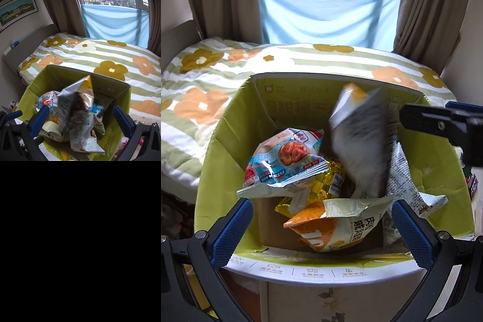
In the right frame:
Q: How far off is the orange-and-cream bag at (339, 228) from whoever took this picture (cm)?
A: 15.8 centimeters.
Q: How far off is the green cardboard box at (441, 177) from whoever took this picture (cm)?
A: 20.8 centimeters.
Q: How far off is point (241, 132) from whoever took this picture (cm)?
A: 22.3 centimeters.
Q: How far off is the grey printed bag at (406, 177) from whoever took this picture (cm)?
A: 18.4 centimeters.
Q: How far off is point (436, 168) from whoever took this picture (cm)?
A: 22.0 centimeters.
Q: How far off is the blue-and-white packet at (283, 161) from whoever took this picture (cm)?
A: 19.2 centimeters.
